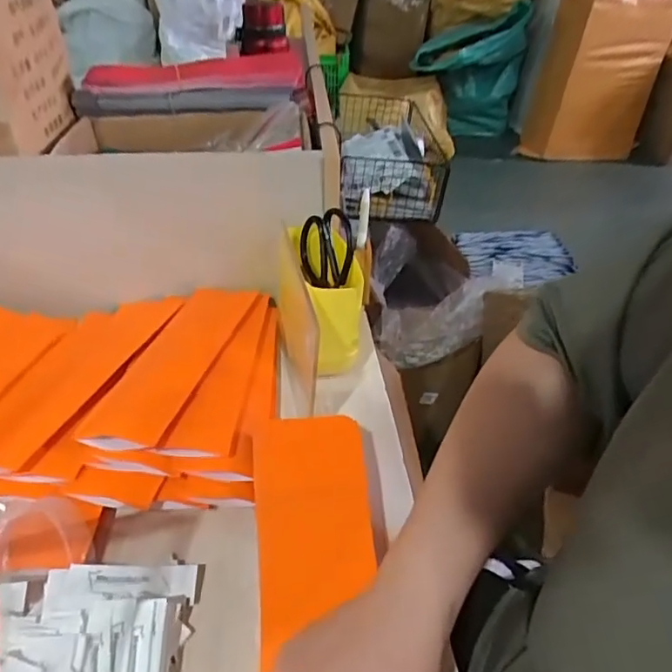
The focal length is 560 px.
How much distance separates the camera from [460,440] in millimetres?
353

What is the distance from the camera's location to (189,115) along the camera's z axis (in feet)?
2.47

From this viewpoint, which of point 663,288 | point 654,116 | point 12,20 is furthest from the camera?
point 654,116

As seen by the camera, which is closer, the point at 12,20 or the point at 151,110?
the point at 12,20

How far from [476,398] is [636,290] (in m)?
0.12

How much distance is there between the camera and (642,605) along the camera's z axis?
0.23 metres

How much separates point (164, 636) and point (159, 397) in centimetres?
22.1

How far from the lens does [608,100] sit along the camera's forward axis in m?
2.43

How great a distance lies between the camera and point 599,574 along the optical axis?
0.26m

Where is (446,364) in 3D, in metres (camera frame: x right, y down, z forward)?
(0.225, 0.058, 1.151)

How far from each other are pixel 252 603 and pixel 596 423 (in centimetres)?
29.2

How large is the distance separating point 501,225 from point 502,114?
698mm

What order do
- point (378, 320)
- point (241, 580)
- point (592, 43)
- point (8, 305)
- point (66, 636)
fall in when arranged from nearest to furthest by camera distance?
point (66, 636) < point (241, 580) < point (8, 305) < point (378, 320) < point (592, 43)

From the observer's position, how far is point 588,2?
6.639ft

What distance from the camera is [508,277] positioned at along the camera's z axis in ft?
4.36

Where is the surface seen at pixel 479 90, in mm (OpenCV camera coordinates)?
(634, -1088, 2493)

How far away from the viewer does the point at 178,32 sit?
207.4cm

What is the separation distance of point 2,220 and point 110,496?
0.35 metres

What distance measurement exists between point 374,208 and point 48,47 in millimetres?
444

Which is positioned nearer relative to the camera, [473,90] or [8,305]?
[8,305]

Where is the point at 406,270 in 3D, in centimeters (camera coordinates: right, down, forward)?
(15.9, -14.7, 126.2)

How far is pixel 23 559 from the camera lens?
1.394 ft

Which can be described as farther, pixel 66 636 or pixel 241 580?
pixel 241 580
